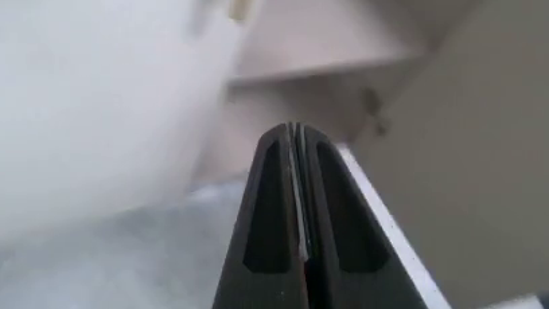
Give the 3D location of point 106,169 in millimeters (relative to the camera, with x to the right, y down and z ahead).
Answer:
(-212, 20, 548)

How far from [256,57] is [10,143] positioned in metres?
0.295

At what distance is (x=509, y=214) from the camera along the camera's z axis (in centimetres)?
69.1

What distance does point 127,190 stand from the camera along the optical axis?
63.1 cm

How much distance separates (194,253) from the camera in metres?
0.818

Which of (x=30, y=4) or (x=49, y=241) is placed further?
(x=49, y=241)

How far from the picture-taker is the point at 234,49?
0.442m

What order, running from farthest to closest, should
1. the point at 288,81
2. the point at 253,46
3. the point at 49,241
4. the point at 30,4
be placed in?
the point at 288,81
the point at 49,241
the point at 253,46
the point at 30,4

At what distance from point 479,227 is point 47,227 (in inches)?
26.86

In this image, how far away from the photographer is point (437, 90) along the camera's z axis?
2.327 ft

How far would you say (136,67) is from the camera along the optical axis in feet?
1.299

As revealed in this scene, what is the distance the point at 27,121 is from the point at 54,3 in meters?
0.146

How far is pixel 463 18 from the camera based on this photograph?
2.100ft

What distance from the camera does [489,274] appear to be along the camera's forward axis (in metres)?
0.761

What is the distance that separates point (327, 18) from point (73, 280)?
0.591 m

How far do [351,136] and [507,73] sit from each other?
0.334 metres

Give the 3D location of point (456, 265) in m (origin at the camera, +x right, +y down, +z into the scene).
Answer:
(0.333, 0.204, 0.806)

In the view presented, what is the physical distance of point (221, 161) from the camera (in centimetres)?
77.9

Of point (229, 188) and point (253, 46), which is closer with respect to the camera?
point (253, 46)

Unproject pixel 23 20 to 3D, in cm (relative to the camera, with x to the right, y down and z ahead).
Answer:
(-17.1, -9.1, 29.2)

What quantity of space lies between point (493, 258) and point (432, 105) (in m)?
0.280

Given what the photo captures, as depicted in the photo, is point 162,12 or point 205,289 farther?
point 205,289

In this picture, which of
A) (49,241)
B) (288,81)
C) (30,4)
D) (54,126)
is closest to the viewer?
(30,4)
